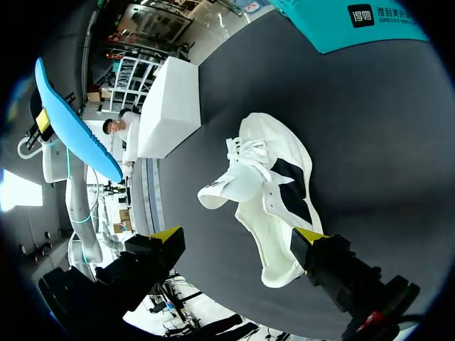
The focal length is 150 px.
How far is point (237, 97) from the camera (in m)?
0.349
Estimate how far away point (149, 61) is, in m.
1.968
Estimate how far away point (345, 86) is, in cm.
17.6
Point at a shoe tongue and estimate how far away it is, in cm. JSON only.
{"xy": [240, 182], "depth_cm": 16.3}
